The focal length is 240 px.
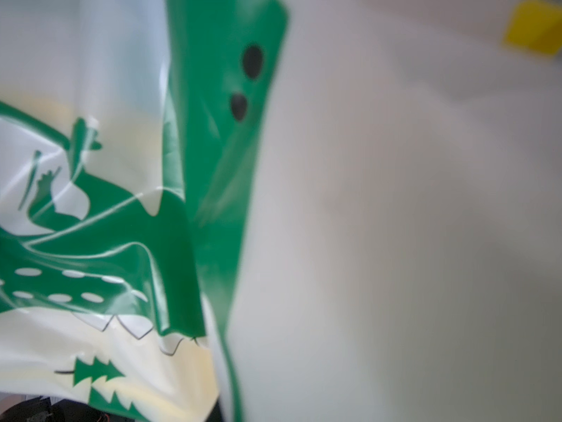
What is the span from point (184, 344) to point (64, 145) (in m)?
0.11

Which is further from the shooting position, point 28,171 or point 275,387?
point 275,387

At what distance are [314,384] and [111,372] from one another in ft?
0.41

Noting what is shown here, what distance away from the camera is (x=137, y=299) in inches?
5.03

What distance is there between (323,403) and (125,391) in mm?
121

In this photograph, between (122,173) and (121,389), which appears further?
(121,389)

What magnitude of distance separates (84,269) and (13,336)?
0.224 feet

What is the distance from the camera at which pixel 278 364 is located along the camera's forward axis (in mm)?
115

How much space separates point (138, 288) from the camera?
125mm

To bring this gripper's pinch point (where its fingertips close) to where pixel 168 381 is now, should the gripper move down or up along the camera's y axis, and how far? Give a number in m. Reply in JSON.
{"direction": "down", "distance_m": 0.043}

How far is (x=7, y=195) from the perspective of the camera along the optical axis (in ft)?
0.36

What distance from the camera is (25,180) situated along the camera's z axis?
109 millimetres

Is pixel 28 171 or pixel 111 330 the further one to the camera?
pixel 111 330

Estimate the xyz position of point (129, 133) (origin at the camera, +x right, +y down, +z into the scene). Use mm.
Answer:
(-65, -31, 101)

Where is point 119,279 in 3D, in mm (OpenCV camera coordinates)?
(-86, 34, 125)

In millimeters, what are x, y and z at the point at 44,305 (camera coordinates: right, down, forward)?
(-135, 50, 133)

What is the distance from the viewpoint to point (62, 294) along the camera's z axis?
0.426 feet

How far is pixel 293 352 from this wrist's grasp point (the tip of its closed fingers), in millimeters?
25

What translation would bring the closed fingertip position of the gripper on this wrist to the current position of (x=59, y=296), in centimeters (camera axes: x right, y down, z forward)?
(-12.3, -0.6, 3.4)

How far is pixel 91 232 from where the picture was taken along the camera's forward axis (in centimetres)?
11.5

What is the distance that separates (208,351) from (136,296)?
1.98 inches

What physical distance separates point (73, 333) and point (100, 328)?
0.02m

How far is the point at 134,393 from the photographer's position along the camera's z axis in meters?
0.14

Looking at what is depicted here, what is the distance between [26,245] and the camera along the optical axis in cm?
12.1
